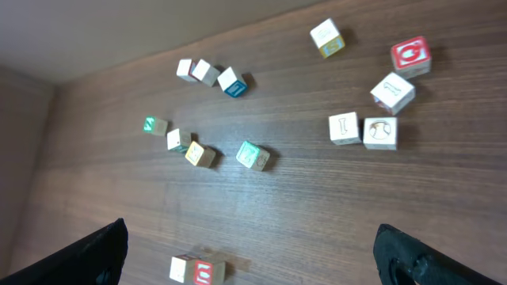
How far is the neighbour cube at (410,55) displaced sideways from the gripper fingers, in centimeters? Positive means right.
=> 16.8
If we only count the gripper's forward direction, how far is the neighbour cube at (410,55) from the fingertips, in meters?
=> 0.213
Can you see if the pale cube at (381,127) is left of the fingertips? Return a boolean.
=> false
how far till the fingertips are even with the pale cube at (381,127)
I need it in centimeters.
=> 18.1
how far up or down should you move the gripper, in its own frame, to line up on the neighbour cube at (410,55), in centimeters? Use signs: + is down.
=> -4.2
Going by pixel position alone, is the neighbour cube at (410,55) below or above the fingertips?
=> above
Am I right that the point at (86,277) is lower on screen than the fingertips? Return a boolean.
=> true
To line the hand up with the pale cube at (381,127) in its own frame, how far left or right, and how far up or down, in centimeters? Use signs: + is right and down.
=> (13.6, 2.6)
